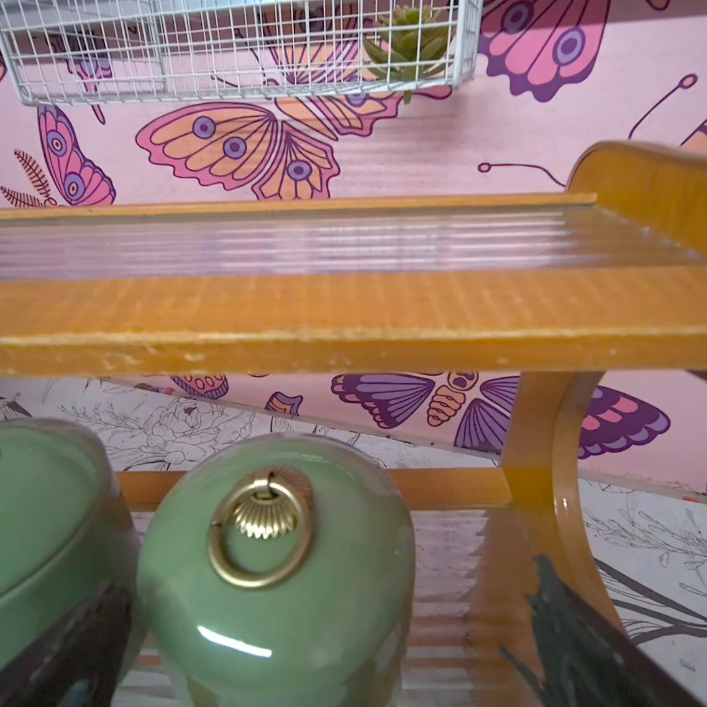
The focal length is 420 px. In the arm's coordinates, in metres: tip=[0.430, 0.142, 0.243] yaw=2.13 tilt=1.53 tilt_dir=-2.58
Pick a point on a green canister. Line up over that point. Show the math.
Green canister: at (276, 576)
Spot straight below the gripper: (328, 605)
Error right in the picture ≈ -0.012 m
Error up in the picture ≈ 0.002 m
Picture right, in the arm's axes = (cos(yaw), sin(yaw)) = (cos(2.13), sin(2.13)) = (-0.531, 0.848)
Picture up, in the arm's axes = (-sin(yaw), cos(yaw)) = (-0.848, -0.531)
Move = error right × picture right + error up × picture up = -0.012 × (-0.531, 0.848) + 0.002 × (-0.848, -0.531) = (0.005, -0.011) m
Goal = tip + move = (0.430, 0.142) + (0.005, -0.011) = (0.435, 0.131) m
Length of the move = √(0.005² + (-0.011)²) = 0.012 m
Lined up before moving (within 0.02 m)? 0.012 < 0.02, so yes
